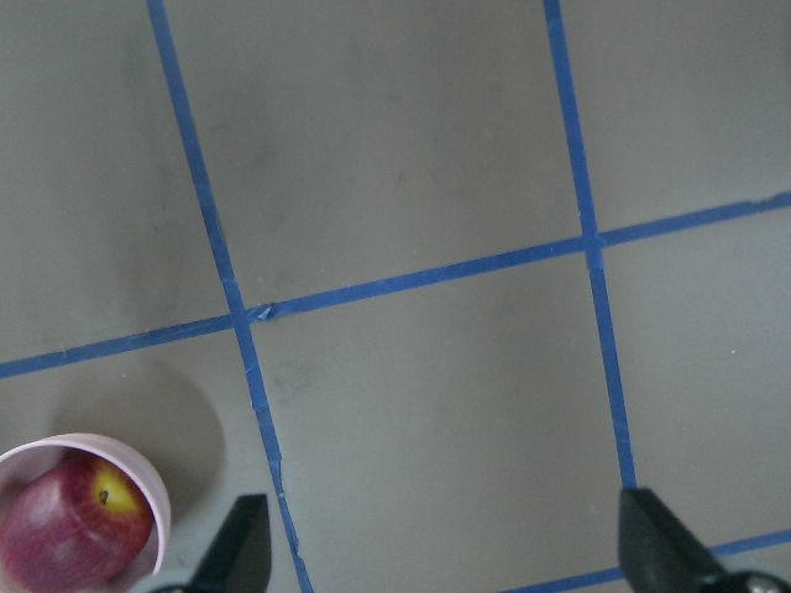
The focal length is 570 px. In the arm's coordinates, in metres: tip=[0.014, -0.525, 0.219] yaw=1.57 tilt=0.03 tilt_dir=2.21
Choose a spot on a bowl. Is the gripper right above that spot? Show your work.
Bowl: at (26, 462)
Going straight down, the gripper lands at: (411, 356)
Error right in the picture ≈ -0.241 m
Error up in the picture ≈ -0.056 m
Picture right, in the arm's axes = (cos(yaw), sin(yaw)) = (cos(1.57), sin(1.57)) = (0.001, 1.000)
Picture up, in the arm's axes = (-sin(yaw), cos(yaw)) = (-1.000, 0.001)
Move = error right * picture right + error up * picture up = -0.241 * (0.001, 1.000) + (-0.056) * (-1.000, 0.001) = (0.056, -0.241) m
New position = tip + move = (0.014, -0.525) + (0.056, -0.241) = (0.070, -0.766) m
Distance to move = sqrt(0.056^2 + (-0.241)^2) = 0.247 m
Lined up (within 0.02 m)? 0.247 >= 0.02, so no
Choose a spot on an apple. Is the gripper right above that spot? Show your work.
Apple: at (78, 524)
Going straight down, the gripper lands at: (411, 356)
Error right in the picture ≈ -0.195 m
Error up in the picture ≈ -0.082 m
Picture right, in the arm's axes = (cos(yaw), sin(yaw)) = (cos(1.57), sin(1.57)) = (0.001, 1.000)
Picture up, in the arm's axes = (-sin(yaw), cos(yaw)) = (-1.000, 0.001)
Move = error right * picture right + error up * picture up = -0.195 * (0.001, 1.000) + (-0.082) * (-1.000, 0.001) = (0.082, -0.195) m
New position = tip + move = (0.014, -0.525) + (0.082, -0.195) = (0.096, -0.720) m
Distance to move = sqrt(0.082^2 + (-0.195)^2) = 0.212 m
Lined up (within 0.02 m)? 0.212 >= 0.02, so no
